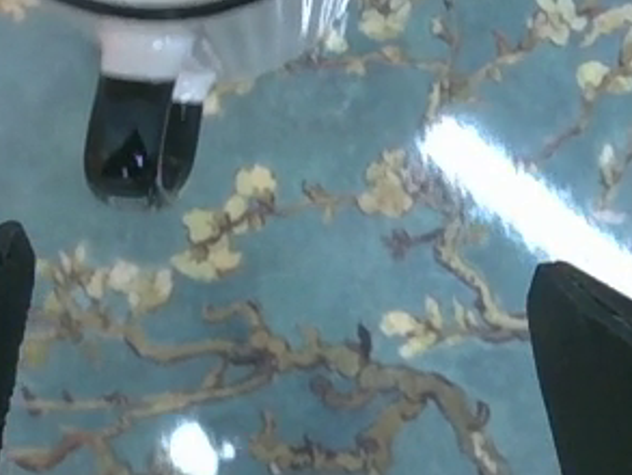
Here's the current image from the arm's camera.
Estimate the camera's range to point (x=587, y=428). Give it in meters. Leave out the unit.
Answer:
0.121
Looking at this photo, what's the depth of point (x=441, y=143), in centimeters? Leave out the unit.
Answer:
25.0
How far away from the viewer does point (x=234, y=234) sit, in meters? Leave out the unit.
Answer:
0.249
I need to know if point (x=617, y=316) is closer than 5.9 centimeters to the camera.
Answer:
No.
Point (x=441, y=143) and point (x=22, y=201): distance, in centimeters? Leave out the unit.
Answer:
11.3
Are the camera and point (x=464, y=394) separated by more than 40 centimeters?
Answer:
No.
